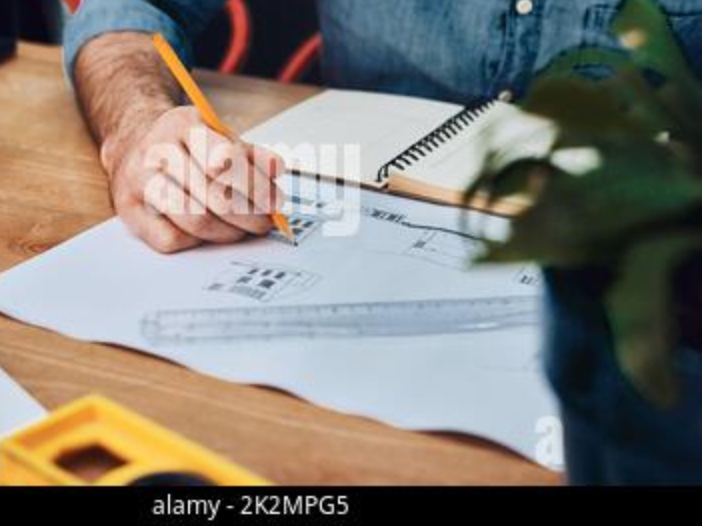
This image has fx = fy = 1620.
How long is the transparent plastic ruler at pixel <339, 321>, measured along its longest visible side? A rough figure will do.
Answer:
~25 cm.
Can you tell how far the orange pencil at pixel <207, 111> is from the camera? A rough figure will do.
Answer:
~118 cm.
